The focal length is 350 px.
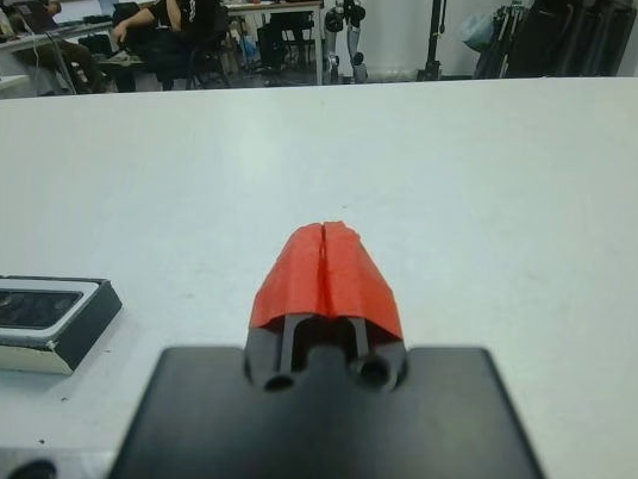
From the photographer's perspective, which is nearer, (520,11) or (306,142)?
(306,142)

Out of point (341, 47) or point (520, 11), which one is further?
point (341, 47)

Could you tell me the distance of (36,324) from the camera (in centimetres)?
16.8

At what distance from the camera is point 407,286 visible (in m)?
0.203

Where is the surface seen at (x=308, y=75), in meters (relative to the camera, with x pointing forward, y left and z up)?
(3.140, 0.086, 1.391)

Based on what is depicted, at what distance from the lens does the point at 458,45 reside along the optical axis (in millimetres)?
2508

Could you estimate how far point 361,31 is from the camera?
2.640 metres

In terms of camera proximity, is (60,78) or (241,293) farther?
(60,78)

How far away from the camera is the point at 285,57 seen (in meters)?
3.196

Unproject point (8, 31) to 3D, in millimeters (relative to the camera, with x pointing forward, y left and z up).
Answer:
(2163, 1857, 1244)

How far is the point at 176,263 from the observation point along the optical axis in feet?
0.776

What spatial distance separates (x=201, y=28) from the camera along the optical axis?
85.16 inches

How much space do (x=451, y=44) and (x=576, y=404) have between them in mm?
2870

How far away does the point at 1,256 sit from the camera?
0.258 meters

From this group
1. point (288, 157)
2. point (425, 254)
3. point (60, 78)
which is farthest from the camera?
point (60, 78)

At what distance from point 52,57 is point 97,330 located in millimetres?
3103

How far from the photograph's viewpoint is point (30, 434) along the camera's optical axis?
0.142m

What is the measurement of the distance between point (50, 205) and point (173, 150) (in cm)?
14.3

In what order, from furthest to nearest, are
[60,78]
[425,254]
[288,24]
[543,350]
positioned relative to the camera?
[288,24], [60,78], [425,254], [543,350]

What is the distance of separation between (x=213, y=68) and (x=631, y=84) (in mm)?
2387

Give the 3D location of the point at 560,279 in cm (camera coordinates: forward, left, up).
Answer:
(20.0, -13.8, -2.3)

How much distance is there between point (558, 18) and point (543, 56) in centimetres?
14.7

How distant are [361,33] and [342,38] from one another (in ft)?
0.570
